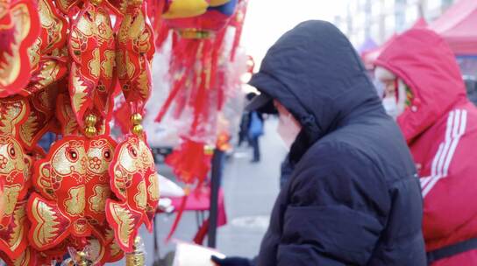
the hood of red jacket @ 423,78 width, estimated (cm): 29
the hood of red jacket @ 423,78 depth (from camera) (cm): 324
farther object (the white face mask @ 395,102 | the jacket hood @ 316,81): white face mask
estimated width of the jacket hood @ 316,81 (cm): 28
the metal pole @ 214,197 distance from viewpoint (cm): 378
